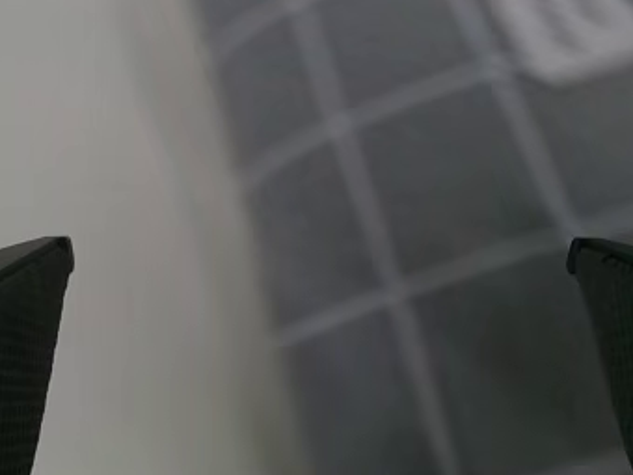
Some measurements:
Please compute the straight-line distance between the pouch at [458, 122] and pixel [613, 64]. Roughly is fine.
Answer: Around 0.03m.
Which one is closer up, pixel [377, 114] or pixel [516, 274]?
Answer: Pixel [516, 274].
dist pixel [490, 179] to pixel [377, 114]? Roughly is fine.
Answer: Around 0.03m.
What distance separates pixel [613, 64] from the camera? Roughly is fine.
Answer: Around 0.15m.
